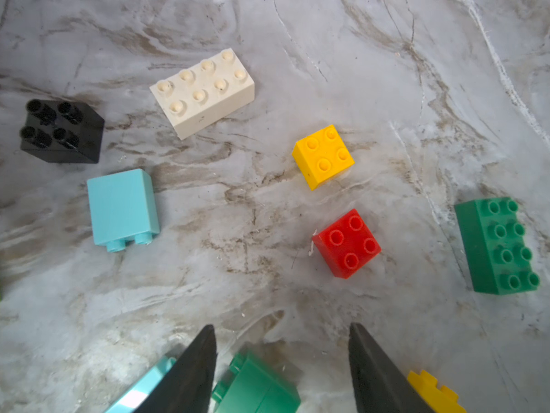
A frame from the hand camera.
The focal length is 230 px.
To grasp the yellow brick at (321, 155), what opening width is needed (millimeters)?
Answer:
35 millimeters or so.
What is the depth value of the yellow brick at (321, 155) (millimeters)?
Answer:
Its depth is about 162 millimeters.
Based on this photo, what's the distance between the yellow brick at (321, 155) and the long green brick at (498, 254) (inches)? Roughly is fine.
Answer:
Looks like 5 inches.
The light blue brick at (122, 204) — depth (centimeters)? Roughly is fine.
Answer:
I'd say 14 centimeters.
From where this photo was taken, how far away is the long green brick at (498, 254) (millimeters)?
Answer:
Roughly 161 millimeters.
